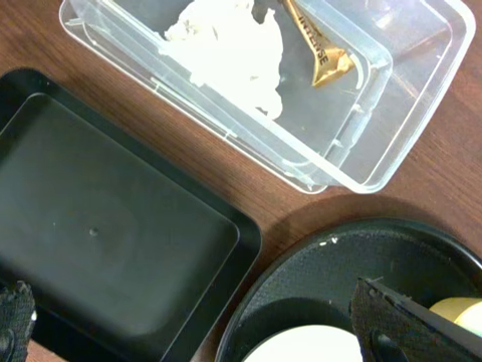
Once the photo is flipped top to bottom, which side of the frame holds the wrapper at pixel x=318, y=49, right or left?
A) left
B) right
B
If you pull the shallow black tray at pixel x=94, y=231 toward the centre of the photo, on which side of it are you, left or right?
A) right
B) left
A
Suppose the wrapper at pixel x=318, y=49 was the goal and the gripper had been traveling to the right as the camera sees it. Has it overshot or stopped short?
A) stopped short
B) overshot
A
